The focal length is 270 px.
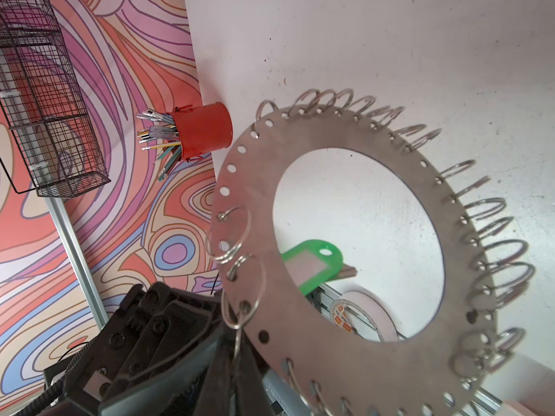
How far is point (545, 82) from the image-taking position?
0.21 m

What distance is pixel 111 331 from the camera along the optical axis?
144 mm

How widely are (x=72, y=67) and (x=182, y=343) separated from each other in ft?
2.01

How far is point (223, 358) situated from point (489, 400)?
347mm

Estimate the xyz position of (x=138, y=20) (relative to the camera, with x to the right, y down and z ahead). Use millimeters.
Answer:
(-306, -386, 540)

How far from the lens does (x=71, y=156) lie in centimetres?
50.1

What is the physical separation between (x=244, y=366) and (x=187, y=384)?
0.04 m

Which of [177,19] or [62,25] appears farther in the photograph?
[177,19]

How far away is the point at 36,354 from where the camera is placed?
56.0cm

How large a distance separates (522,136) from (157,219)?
665mm

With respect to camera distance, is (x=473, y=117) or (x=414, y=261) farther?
(x=414, y=261)

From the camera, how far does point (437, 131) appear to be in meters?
0.27

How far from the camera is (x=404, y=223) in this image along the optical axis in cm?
32.4

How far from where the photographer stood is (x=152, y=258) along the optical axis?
0.69 meters

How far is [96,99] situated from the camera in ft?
1.72

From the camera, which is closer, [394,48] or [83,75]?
[394,48]

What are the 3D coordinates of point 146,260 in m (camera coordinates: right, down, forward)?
(-0.358, 0.132, 0.677)
